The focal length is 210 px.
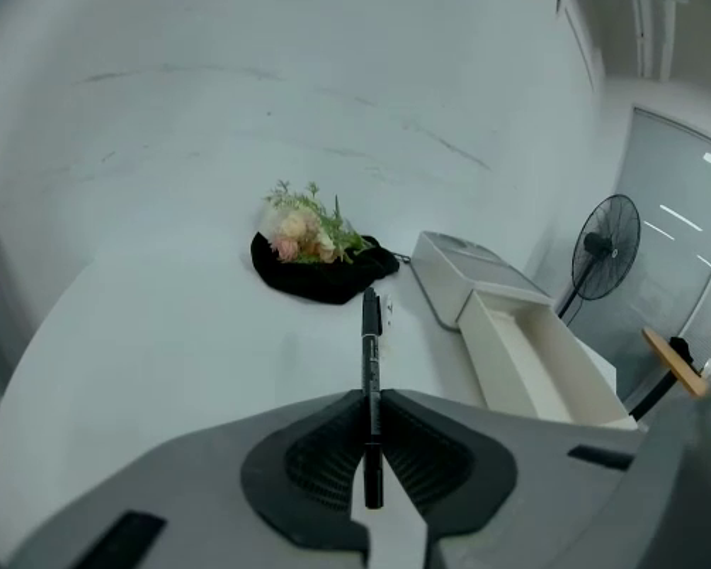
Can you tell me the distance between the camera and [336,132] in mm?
359

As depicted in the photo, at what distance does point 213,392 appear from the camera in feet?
0.521

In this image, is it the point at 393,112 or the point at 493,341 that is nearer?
the point at 493,341

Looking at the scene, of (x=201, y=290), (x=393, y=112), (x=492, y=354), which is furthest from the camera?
(x=393, y=112)

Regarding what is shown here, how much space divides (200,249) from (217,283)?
113mm

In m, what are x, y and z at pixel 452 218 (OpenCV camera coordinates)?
(0.313, -0.215, 0.637)

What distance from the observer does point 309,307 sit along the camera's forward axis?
0.290m

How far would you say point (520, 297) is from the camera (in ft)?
0.886

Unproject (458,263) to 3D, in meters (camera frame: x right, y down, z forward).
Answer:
(0.164, -0.033, 0.318)

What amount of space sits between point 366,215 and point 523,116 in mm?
766

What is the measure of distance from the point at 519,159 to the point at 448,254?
0.727m

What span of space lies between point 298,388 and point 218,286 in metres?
0.201

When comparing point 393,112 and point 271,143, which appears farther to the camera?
point 393,112

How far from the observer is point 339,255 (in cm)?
36.6

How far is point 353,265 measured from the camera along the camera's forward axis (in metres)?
0.358

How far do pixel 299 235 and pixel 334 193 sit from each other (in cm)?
16.1

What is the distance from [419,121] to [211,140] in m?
0.435

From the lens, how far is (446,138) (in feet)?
1.545

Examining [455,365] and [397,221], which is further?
[397,221]

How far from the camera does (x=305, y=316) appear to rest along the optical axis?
27.4 centimetres

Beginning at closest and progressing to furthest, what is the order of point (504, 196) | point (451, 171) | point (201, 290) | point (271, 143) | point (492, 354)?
point (492, 354)
point (201, 290)
point (271, 143)
point (451, 171)
point (504, 196)

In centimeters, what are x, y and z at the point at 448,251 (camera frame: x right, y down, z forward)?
(17.4, -6.3, 37.7)

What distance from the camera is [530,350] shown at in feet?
0.882
